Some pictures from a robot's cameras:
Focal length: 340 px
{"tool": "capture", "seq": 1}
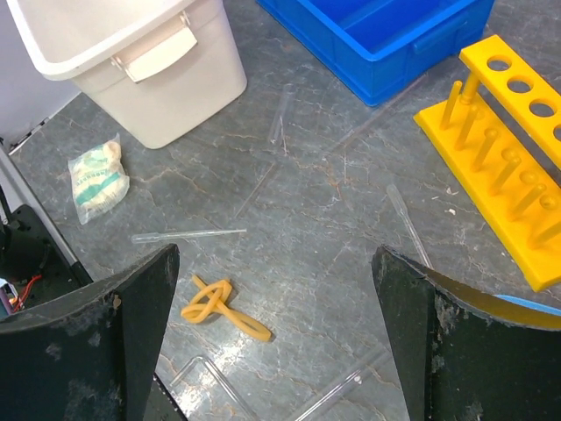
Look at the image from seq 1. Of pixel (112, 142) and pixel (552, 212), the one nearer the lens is pixel (552, 212).
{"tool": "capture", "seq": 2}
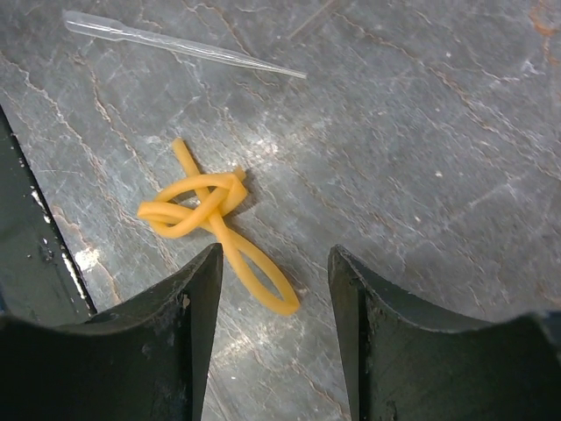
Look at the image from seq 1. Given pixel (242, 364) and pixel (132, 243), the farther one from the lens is pixel (132, 243).
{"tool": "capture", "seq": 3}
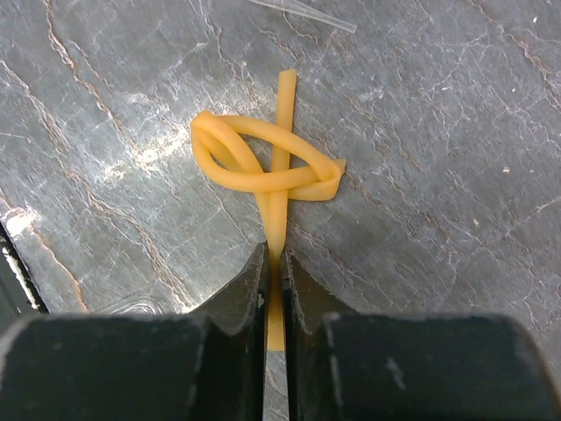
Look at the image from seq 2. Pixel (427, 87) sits 18.1 cm from the camera.
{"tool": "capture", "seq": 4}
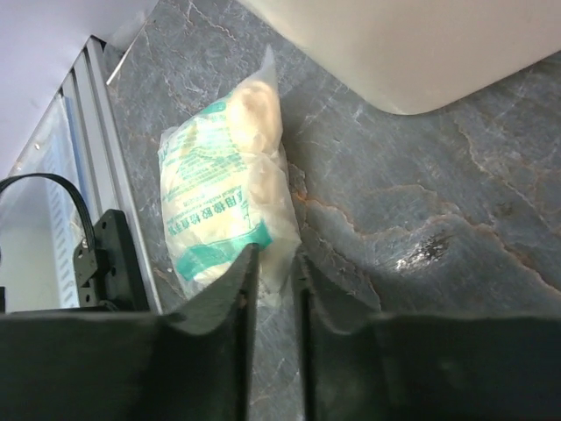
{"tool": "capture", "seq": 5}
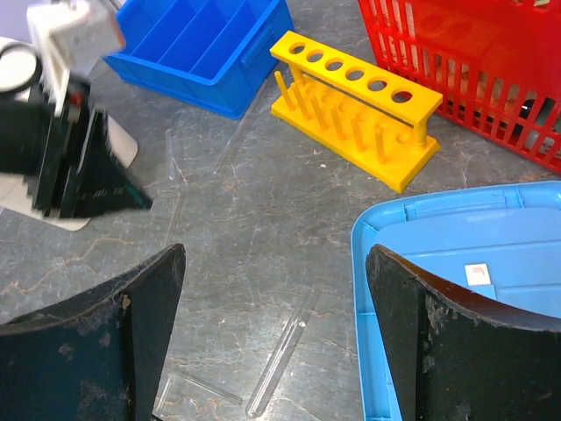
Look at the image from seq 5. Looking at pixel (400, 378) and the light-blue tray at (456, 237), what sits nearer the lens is pixel (400, 378).
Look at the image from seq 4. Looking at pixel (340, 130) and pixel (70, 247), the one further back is pixel (70, 247).
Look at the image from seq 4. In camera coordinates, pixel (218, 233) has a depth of 14.9 cm.
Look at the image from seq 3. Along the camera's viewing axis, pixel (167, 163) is 15.3 cm out.
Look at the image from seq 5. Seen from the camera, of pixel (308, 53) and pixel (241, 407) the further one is pixel (308, 53).
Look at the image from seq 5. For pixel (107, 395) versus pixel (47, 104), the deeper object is pixel (47, 104).
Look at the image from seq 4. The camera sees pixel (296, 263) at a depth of 13.4 cm.
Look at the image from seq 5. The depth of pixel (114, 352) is 8.6 cm.
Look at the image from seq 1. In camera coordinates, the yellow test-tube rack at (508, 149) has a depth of 37.4 cm.
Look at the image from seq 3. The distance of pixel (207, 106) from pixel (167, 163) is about 3.1 cm.
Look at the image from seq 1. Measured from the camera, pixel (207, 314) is 37.2 cm away.
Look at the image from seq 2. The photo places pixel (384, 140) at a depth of 18.5 cm.
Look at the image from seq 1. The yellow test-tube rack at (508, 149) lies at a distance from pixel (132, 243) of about 46.5 cm.
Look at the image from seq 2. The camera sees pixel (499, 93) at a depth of 17.5 cm.
